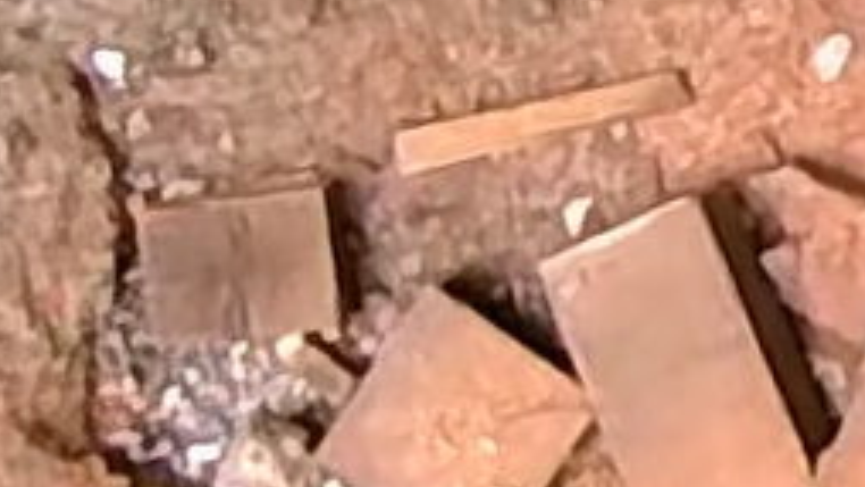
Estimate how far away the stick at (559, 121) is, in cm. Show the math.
Endpoints: (391, 156), (690, 90)
Actual span ~ 9.1 cm
Span in pixels = sqrt((690 - 391)**2 + (156 - 90)**2) = 306 px
Focal length ~ 2020 px
Depth = focal length * actual span / span in pixels = 2020 * 9.1 / 306 = 60.1 cm
